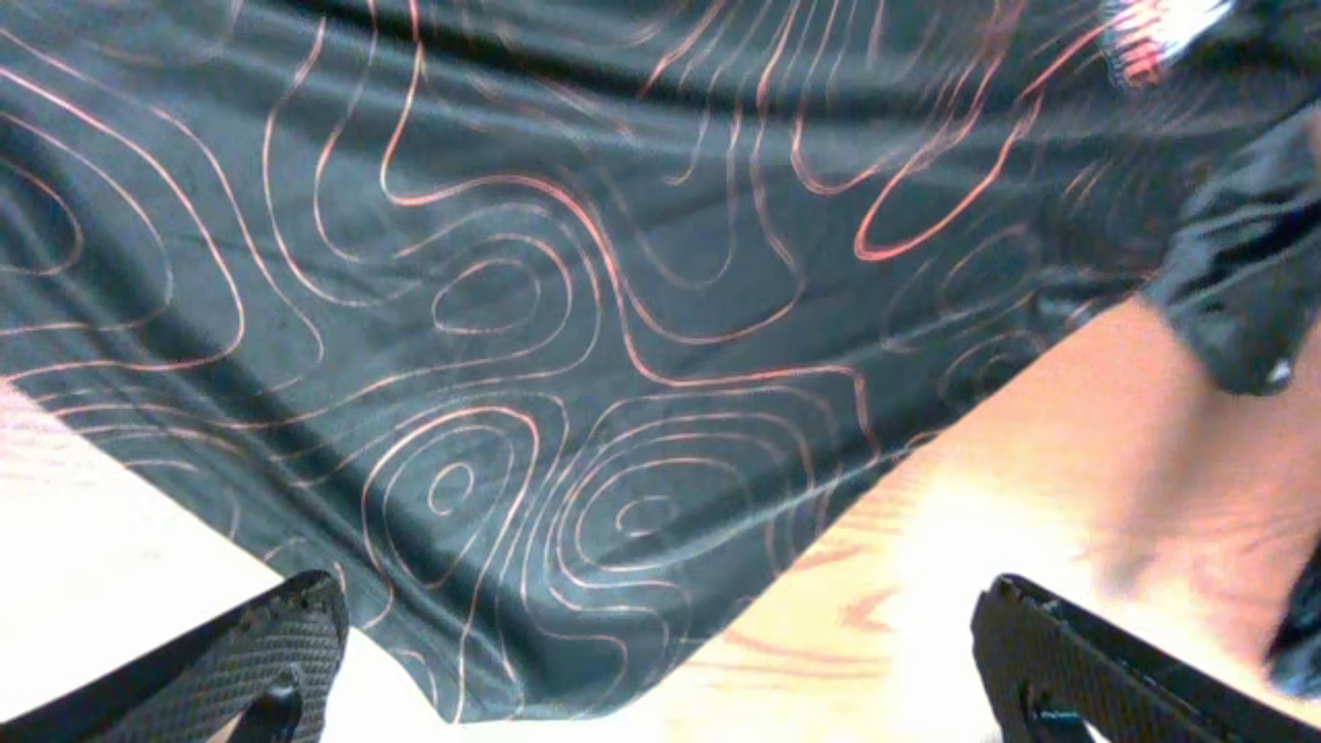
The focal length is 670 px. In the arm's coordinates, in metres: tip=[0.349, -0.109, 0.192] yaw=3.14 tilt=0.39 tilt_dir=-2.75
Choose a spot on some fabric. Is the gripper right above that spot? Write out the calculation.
Fabric: pixel (510, 285)
Going straight down, the gripper lands at: (489, 310)
Error right in the picture ≈ 0.009 m
Error up in the picture ≈ 0.010 m
Picture right, in the arm's axes = (cos(yaw), sin(yaw)) = (cos(3.14), sin(3.14)) = (-1.000, 0.002)
Picture up, in the arm's axes = (-sin(yaw), cos(yaw)) = (-0.002, -1.000)
Move = error right × picture right + error up × picture up = 0.009 × (-1.000, 0.002) + 0.010 × (-0.002, -1.000) = (-0.009, -0.010) m
Target = tip + move = (0.349, -0.109) + (-0.009, -0.010) = (0.340, -0.119) m
Length of the move = √((-0.009)² + (-0.010)²) = 0.013 m
Lined up (within 0.02 m)? 0.013 < 0.02, so yes
